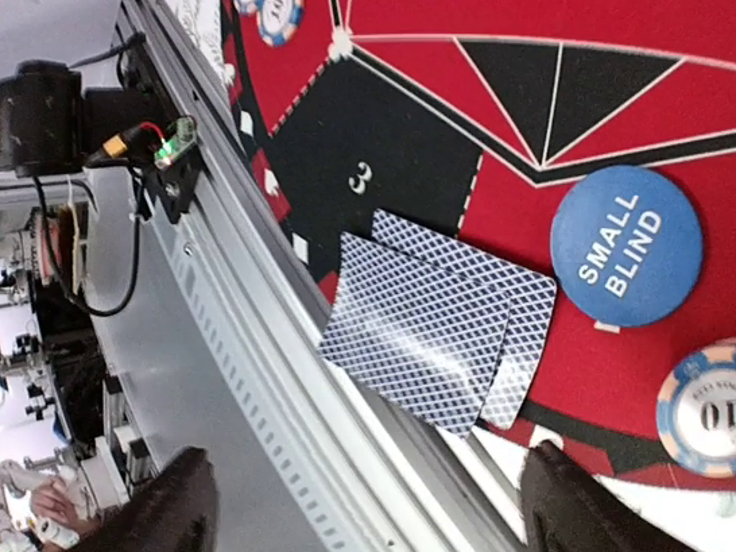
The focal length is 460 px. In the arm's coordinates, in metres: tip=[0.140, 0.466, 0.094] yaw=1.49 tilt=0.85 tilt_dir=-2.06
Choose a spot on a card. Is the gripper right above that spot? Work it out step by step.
Card: at (415, 329)
Where the gripper would land: (533, 361)
Error right in the image ≈ -0.052 m
Error up in the image ≈ 0.002 m
Image right, in the arm's axes = (cos(yaw), sin(yaw)) = (cos(1.49), sin(1.49)) = (0.081, 0.997)
Image up, in the arm's axes = (-sin(yaw), cos(yaw)) = (-0.997, 0.081)
Move = error right · image right + error up · image up = -0.052 · (0.081, 0.997) + 0.002 · (-0.997, 0.081) = (-0.006, -0.052) m
New position = tip + move = (0.140, 0.466) + (-0.006, -0.052) = (0.134, 0.414) m
Length of the move = √((-0.006)² + (-0.052)²) = 0.052 m
Lined up (within 0.02 m)? 0.052 ≥ 0.02, so no
